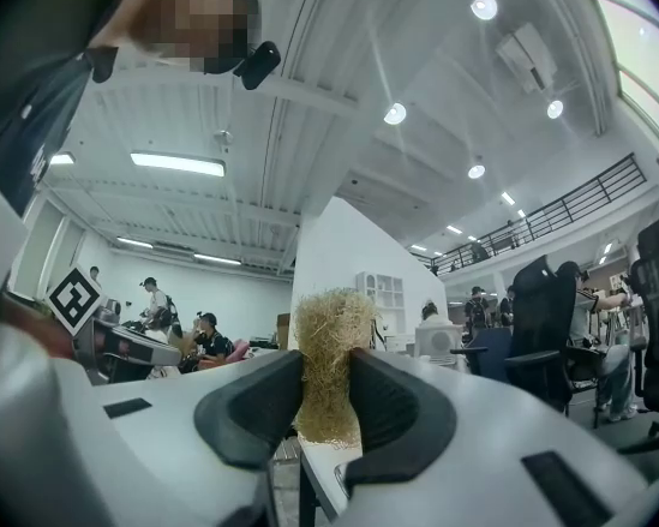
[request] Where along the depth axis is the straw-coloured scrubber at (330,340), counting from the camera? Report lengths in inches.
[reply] About 4.1 in from the camera.
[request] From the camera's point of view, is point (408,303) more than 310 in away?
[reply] No.
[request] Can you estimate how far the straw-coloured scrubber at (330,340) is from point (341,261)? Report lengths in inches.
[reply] I get 129.5 in.
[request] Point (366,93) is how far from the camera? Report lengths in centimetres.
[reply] Approximately 107.5 cm.
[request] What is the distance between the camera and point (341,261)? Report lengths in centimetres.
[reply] 338.3 cm.
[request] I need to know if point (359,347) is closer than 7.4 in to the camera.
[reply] Yes.
